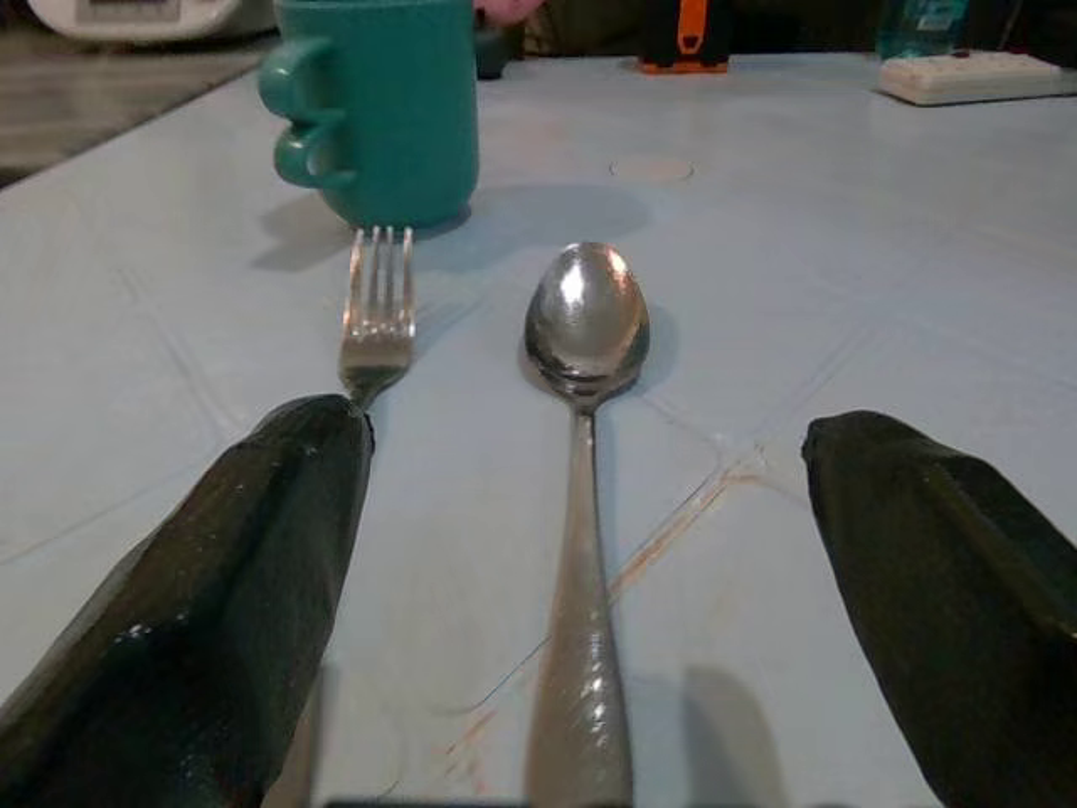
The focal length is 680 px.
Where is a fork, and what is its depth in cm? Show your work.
Position in the image: (379, 312)
Edge pixels: (344, 314), (414, 322)
Apparent size = √((414 − 344)² + (322 − 314)²) = 70 px
True size ≈ 2.5 cm
Distance from the camera = focal length × true size / apparent size = 680 × 2.5 / 70 = 24.3 cm
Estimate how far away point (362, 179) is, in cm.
27.5
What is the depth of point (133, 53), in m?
0.760
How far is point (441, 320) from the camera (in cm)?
25.0
